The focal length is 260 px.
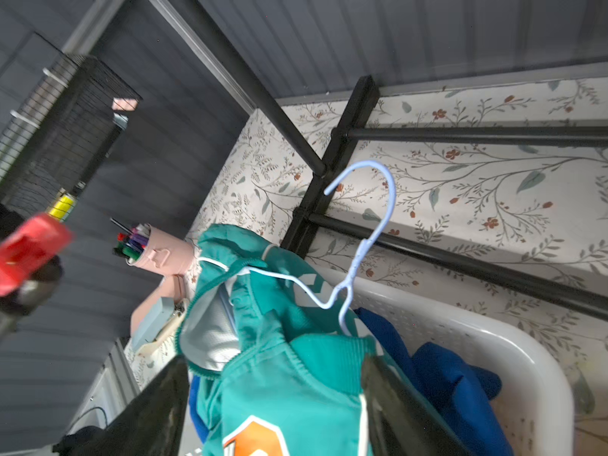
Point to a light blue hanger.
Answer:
(352, 272)

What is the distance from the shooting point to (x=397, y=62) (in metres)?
0.469

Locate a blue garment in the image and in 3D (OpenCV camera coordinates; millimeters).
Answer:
[450, 386], at (103, 105, 195)

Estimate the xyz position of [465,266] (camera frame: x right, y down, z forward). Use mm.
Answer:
(168, 37, 288)

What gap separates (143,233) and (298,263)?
41.4 cm

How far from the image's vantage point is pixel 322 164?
426mm

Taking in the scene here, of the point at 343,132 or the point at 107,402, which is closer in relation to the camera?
the point at 343,132

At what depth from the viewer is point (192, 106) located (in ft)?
2.099

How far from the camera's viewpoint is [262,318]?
238 millimetres

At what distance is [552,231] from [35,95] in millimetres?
787

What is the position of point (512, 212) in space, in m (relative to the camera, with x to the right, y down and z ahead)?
(0.236, -0.016, 0.318)

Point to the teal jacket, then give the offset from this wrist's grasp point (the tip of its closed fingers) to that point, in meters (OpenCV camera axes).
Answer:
[281,386], offset (-0.007, 0.052, 0.080)

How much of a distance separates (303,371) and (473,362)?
167 mm

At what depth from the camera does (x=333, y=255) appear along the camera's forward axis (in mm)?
411

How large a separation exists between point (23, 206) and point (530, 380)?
29.19 inches

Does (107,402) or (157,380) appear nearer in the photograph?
(157,380)

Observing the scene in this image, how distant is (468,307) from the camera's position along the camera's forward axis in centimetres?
30.3

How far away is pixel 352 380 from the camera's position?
0.149m

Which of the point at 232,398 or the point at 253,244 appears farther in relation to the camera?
the point at 253,244

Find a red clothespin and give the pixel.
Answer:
(17, 253)

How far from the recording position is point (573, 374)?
0.817 feet
